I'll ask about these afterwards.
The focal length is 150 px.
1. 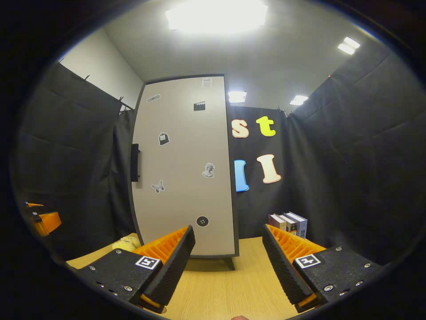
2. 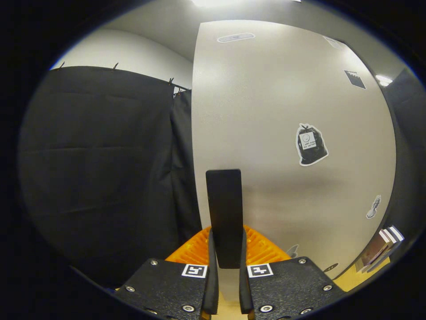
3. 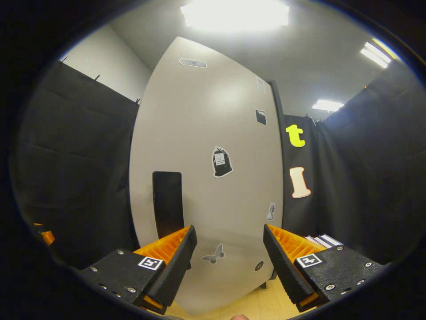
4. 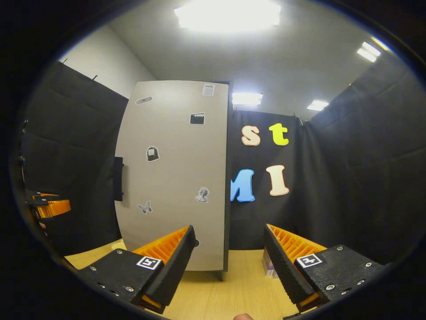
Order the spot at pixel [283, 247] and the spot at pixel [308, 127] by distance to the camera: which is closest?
spot at pixel [283, 247]
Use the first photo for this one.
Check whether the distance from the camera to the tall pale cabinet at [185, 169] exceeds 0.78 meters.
no
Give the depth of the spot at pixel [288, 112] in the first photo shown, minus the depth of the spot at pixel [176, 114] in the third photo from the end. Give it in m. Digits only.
0.47
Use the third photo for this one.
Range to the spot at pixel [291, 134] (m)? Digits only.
1.18
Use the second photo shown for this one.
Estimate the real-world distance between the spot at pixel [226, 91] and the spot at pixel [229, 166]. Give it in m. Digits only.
0.10
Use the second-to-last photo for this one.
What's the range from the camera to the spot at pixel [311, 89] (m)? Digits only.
1.80
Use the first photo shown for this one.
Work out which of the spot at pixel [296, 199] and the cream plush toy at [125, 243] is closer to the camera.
cream plush toy at [125, 243]
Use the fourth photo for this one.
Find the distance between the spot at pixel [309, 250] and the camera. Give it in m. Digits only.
0.07
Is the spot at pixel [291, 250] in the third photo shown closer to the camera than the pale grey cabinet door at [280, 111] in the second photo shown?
yes
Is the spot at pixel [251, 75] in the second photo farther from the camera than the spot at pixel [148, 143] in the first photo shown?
no
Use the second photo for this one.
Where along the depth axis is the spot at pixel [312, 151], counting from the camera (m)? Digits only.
0.13
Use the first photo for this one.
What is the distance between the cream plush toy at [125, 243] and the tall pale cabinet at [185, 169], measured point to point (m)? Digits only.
0.75
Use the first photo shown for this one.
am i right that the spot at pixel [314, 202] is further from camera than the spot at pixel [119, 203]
no
